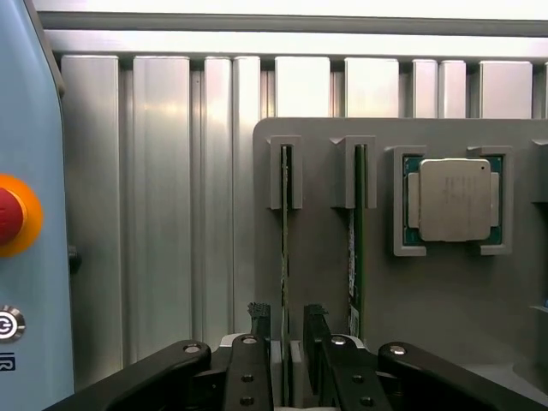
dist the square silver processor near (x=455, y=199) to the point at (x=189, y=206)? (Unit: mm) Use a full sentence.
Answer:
The direct distance between the square silver processor near (x=455, y=199) and the point at (x=189, y=206) works out to 143 millimetres.
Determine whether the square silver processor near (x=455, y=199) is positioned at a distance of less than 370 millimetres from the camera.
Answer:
yes
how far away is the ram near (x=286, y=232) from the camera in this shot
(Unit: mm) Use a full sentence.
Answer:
The ram near (x=286, y=232) lies at roughly 167 millimetres from the camera.
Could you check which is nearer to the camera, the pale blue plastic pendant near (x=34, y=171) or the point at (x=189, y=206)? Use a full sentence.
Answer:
Between the pale blue plastic pendant near (x=34, y=171) and the point at (x=189, y=206), the one closer to the camera is the pale blue plastic pendant near (x=34, y=171).
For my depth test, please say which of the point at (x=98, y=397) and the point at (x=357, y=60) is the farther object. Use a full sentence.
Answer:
Between the point at (x=357, y=60) and the point at (x=98, y=397), the one that lies farther from the camera is the point at (x=357, y=60).
